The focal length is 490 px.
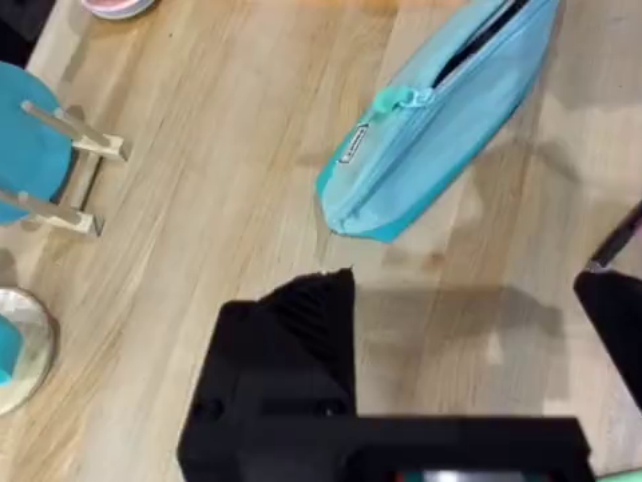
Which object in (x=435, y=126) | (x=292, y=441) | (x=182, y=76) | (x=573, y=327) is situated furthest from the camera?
(x=182, y=76)

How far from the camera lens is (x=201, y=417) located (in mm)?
111

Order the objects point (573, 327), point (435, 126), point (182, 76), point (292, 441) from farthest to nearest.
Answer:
point (182, 76) → point (573, 327) → point (435, 126) → point (292, 441)

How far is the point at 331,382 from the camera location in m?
0.116

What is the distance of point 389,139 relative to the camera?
0.300m

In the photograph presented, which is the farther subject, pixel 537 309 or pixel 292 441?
pixel 537 309

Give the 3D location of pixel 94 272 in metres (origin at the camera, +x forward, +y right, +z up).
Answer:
(0.408, -0.182, -0.026)

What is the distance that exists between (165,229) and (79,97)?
0.498ft

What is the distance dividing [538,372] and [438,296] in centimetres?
8.9

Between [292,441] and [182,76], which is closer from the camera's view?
[292,441]

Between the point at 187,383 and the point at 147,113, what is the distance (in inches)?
9.10

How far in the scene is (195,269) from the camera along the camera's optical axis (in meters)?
0.395

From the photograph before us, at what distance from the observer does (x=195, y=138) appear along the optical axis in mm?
422

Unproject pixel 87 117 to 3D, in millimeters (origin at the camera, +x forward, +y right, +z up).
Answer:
(442, -203, 108)

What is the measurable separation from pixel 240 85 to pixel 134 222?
0.146 meters

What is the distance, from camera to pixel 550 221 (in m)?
0.361

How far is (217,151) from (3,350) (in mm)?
206

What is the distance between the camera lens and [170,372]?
379mm

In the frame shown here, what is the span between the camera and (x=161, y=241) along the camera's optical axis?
405mm

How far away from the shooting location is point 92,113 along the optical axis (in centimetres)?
44.2

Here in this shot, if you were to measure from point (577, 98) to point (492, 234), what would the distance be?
0.134 meters

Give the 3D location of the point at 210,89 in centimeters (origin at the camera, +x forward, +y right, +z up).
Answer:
(43.1, -9.5, 13.1)

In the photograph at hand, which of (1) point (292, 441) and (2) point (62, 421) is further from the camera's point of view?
(2) point (62, 421)
